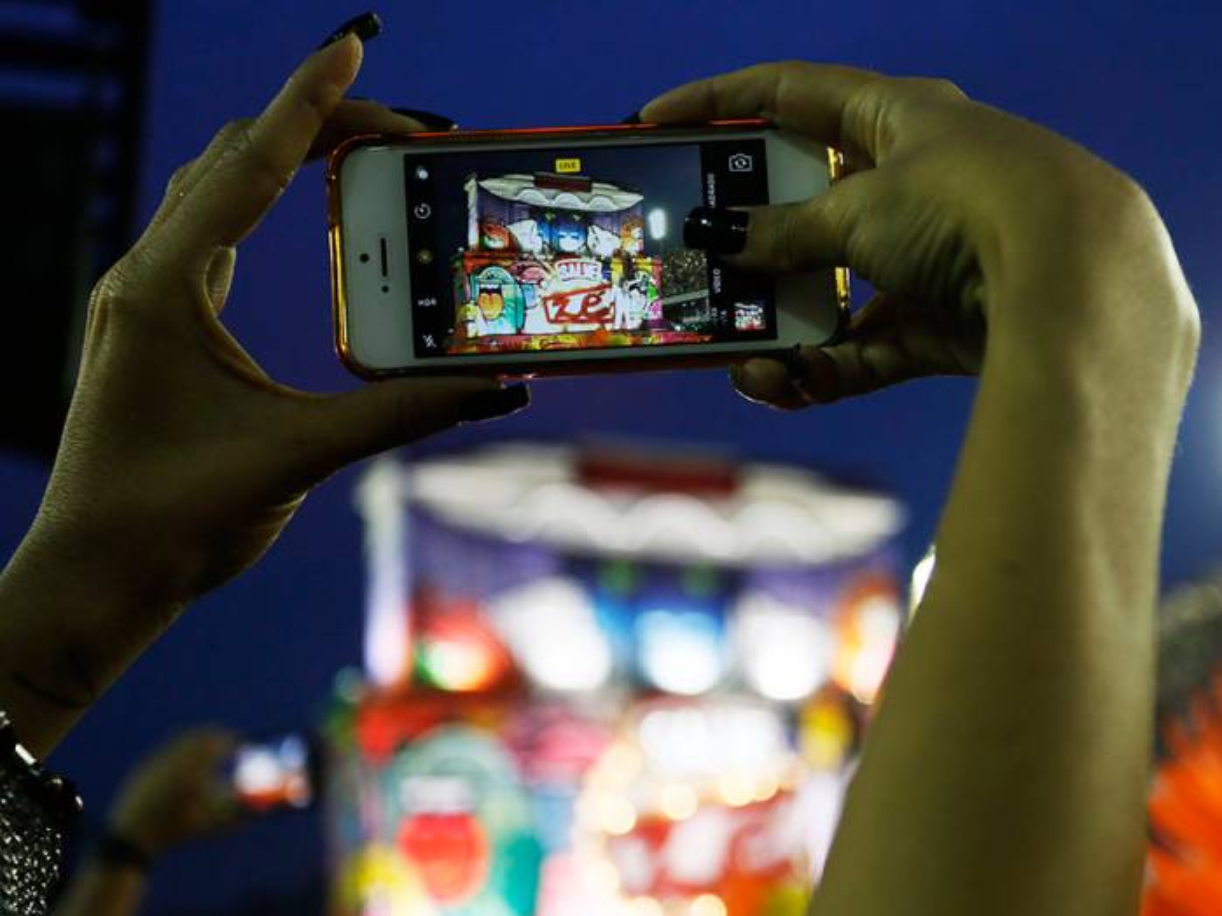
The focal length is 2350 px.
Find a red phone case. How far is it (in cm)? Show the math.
Position in the image: (504, 366)
Edges: (331, 261), (845, 271)
Size in pixels = sqrt((845 - 331)^2 + (271 - 261)^2) = 514 px
True size: about 12.6 cm
Distance from the camera = focal length * true size / size in pixels = 2350 * 12.6 / 514 = 57.6 cm
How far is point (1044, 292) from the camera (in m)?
0.387
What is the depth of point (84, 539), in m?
0.508
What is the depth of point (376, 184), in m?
0.597
